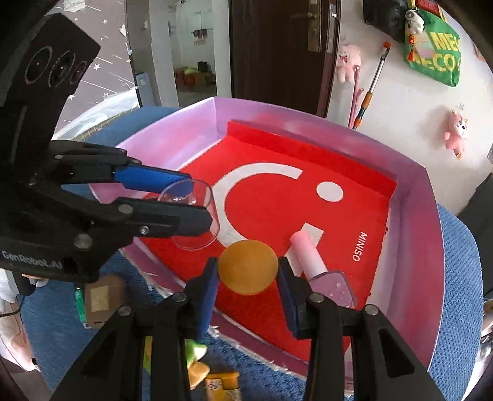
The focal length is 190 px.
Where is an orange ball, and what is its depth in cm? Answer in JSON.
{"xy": [247, 265], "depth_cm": 11.3}
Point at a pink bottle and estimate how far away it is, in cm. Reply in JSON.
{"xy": [324, 282], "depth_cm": 12.2}
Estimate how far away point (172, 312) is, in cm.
6.6
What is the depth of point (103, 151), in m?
0.107
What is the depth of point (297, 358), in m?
0.103
